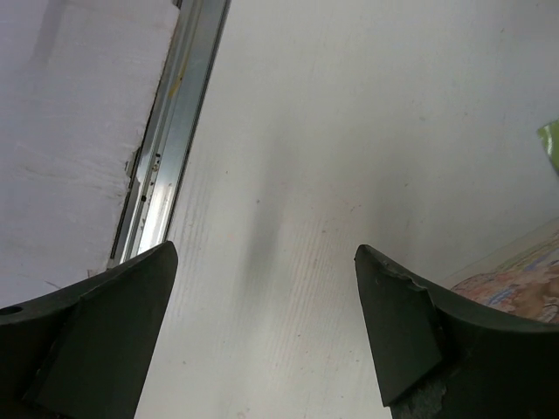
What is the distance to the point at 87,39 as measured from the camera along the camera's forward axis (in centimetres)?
30.2

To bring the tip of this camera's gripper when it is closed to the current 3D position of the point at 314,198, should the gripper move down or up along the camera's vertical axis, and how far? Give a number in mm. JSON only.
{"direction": "up", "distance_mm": 31}

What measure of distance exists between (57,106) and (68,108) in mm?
10

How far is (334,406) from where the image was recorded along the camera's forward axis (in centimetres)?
30.4

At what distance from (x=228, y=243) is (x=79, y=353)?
225 mm

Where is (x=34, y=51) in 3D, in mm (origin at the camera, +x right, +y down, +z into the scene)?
(-217, -145, 300)

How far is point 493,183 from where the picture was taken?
0.33 metres

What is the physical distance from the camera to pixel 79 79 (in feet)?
0.98

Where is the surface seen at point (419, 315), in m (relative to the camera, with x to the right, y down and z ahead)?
(0.034, 0.025, 0.083)

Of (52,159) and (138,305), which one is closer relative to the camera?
(138,305)

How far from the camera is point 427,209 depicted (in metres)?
0.32

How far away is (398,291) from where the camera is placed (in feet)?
0.32

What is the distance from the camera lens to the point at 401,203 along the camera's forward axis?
319mm

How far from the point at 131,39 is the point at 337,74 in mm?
190

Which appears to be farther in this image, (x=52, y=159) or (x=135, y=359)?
(x=52, y=159)

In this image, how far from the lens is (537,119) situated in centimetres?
33.4

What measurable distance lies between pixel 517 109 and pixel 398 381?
345 millimetres

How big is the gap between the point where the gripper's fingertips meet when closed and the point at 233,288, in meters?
0.16

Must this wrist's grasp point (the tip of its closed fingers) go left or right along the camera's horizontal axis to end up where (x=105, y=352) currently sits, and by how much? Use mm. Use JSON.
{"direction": "left", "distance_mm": 40}

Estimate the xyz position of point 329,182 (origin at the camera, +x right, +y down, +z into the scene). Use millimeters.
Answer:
(46, -29, 314)

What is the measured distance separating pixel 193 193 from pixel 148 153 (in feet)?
0.18

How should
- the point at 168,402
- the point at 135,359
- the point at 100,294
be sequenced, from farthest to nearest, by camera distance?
the point at 168,402
the point at 135,359
the point at 100,294

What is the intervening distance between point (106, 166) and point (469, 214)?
1.101 ft

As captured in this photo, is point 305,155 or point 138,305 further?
point 305,155

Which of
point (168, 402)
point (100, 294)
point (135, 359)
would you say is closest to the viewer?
point (100, 294)

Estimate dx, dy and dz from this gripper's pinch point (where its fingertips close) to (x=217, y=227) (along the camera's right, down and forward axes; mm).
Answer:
(-49, -5, 154)

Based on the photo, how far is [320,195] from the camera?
0.31 meters
